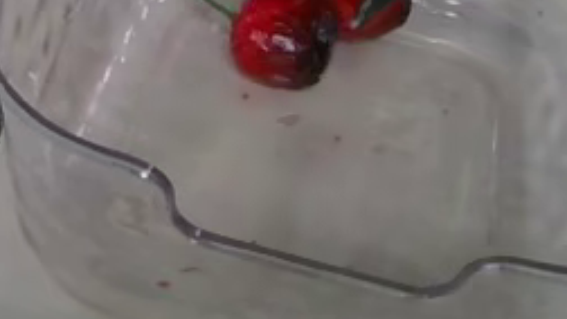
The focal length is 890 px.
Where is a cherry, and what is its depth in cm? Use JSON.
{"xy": [289, 25], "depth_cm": 25.2}
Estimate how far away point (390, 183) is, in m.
0.247
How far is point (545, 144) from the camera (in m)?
0.263
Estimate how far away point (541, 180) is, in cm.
25.4
